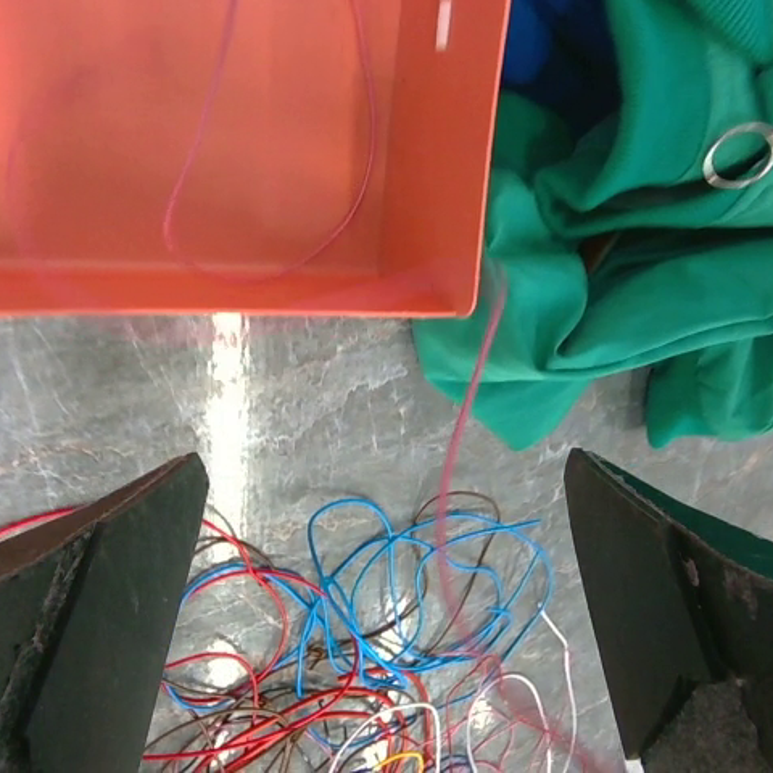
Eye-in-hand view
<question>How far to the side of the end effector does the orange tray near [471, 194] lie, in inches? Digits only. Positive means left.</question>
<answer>-1.1</answer>
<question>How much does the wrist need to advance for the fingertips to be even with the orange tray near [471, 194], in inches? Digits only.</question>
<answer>3.7</answer>
